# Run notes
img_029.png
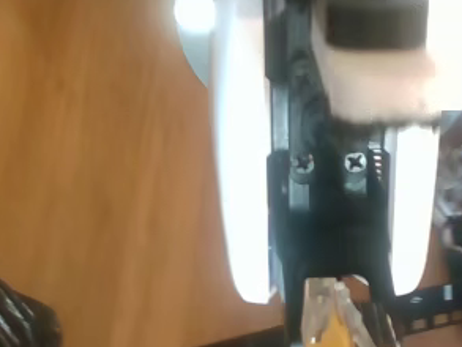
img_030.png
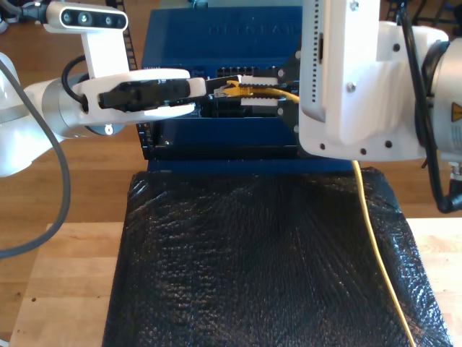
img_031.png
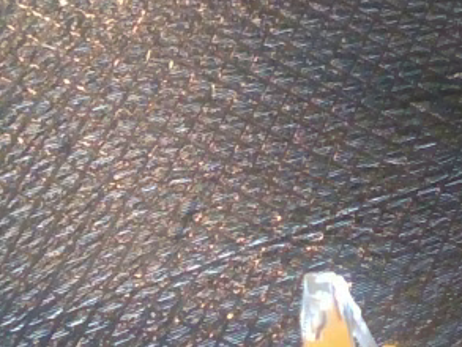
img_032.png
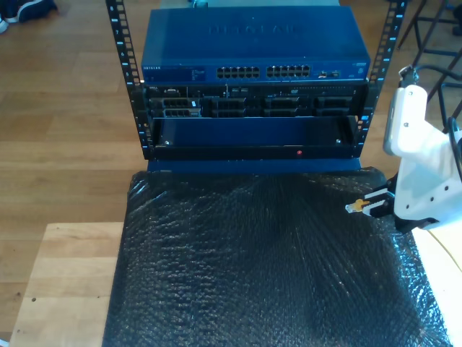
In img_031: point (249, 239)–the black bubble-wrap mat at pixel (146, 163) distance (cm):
5
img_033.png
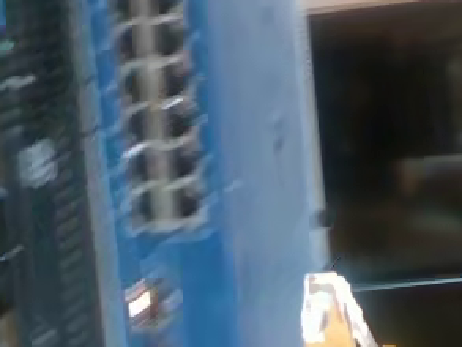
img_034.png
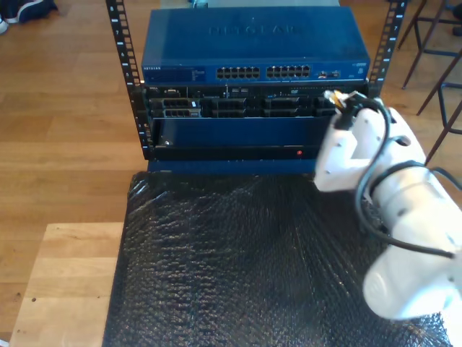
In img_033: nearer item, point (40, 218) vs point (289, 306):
point (40, 218)
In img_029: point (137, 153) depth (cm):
207
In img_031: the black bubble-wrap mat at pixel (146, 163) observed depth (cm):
36
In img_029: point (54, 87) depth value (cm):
194
